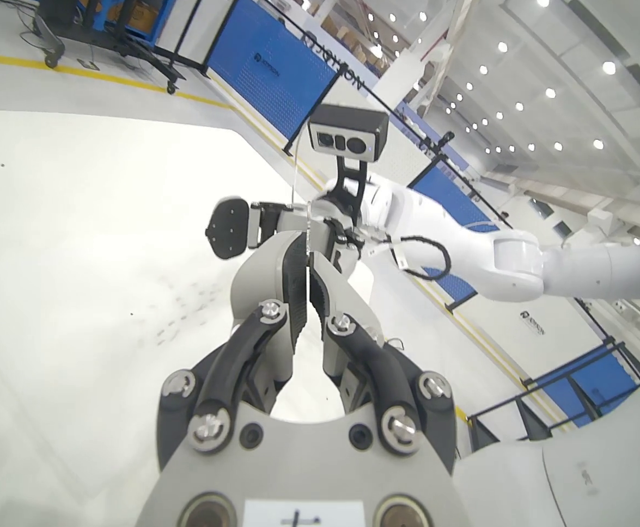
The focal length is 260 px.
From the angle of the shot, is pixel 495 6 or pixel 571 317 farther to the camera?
pixel 495 6

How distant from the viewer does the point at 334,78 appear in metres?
2.634

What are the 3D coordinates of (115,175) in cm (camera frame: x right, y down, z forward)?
(-27.8, -12.0, 32.9)

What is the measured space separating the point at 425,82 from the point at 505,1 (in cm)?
231.5

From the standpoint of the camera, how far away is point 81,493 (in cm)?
15.3

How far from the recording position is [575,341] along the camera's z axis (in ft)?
9.686

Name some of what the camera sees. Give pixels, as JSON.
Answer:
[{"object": "thin silver key", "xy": [309, 223]}]

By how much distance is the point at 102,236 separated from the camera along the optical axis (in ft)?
0.880

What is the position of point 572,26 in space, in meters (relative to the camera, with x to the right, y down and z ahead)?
(3.377, -3.142, 3.002)

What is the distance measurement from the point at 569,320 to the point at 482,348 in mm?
988

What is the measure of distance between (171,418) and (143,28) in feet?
10.814

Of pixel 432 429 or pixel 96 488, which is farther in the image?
pixel 96 488

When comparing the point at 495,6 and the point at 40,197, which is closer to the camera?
the point at 40,197

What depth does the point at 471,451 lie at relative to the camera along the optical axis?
69.59 inches

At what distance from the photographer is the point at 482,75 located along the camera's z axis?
5.108 meters

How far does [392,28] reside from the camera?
209.18 inches

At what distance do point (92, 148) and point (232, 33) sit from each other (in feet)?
11.189

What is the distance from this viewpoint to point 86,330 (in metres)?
0.210
